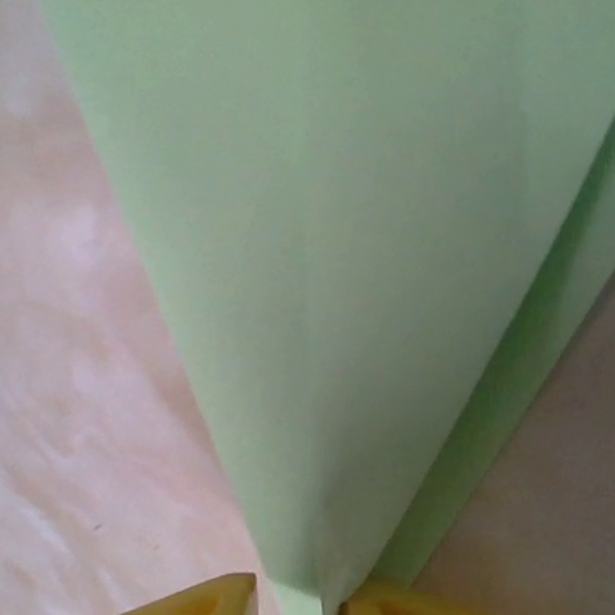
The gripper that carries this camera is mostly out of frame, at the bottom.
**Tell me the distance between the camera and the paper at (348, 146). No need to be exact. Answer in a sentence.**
The camera's distance to the paper at (348, 146) comes out to 3 inches.

